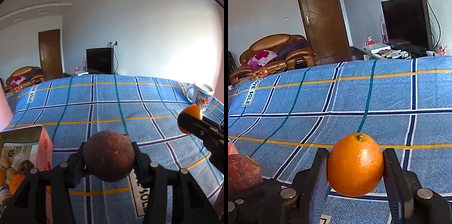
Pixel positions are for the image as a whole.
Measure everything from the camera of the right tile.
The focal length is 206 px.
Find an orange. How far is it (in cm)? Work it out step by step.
Pixel: (355, 165)
Endpoints: (327, 164), (383, 164)
Apparent size = 383 - 327 = 56 px
True size ≈ 3.0 cm
Depth = focal length × true size / apparent size = 206 × 3.0 / 56 = 11.0 cm
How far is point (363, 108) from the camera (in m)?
0.34
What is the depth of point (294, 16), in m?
3.90
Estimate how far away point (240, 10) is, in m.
3.48
